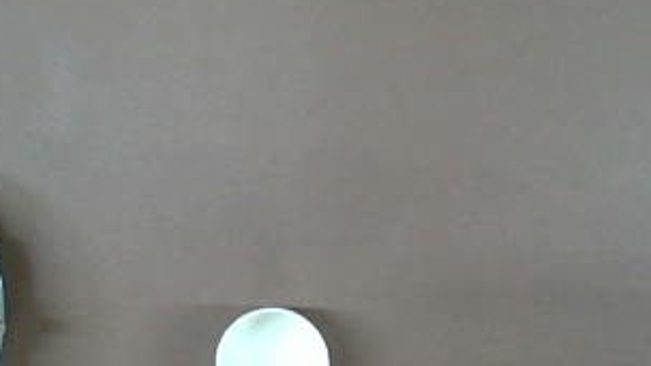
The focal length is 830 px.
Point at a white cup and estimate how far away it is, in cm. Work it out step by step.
Position in the image: (273, 354)
Edges: (217, 363), (328, 363)
Size in the image = 328 - 217 = 111 px
Physical size: about 7.5 cm
Distance from the camera = focal length * physical size / size in the image = 830 * 7.5 / 111 = 56.1 cm
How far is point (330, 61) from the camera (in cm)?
62.2
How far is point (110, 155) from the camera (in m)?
0.636
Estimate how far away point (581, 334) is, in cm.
63.6
